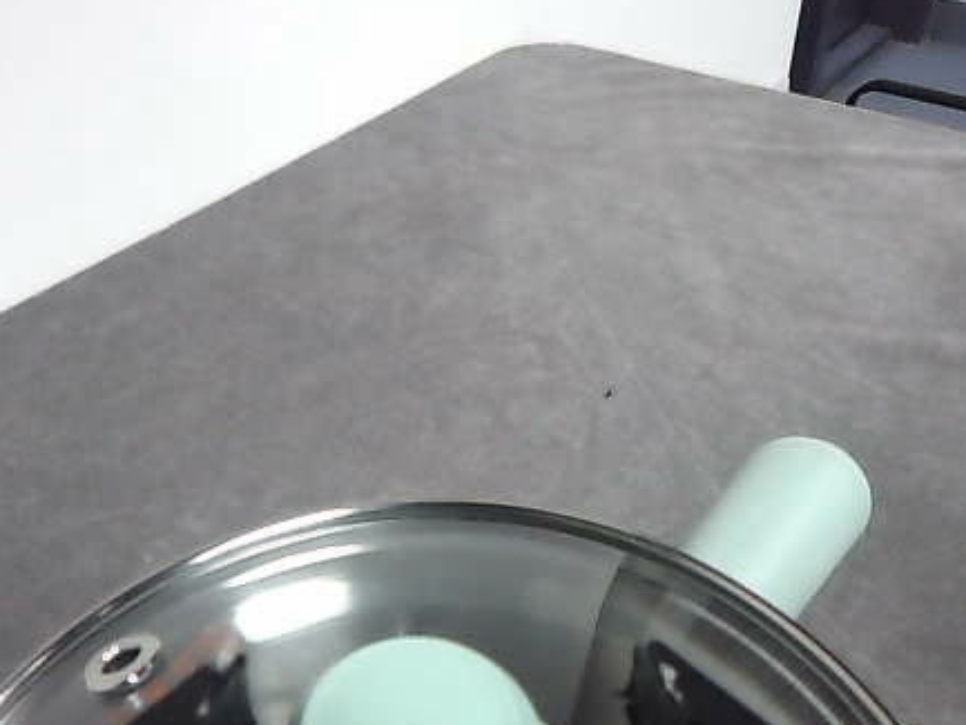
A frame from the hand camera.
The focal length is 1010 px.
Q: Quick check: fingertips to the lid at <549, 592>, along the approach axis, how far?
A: Around 2.7 inches.
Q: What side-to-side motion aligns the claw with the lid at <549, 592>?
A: Right 0.8 inches.
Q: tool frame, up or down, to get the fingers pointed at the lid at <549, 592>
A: Down.
